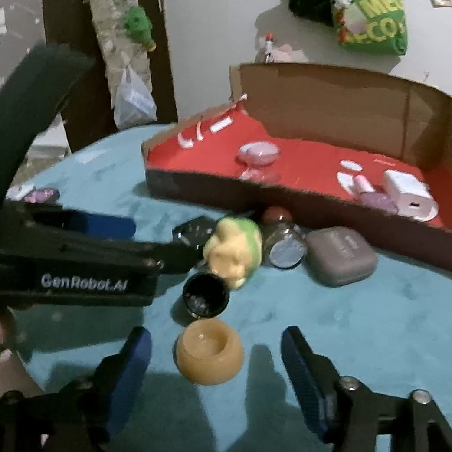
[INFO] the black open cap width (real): 2.6 centimetres.
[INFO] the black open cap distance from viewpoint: 15.0 centimetres.
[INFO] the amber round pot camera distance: 12.5 centimetres.
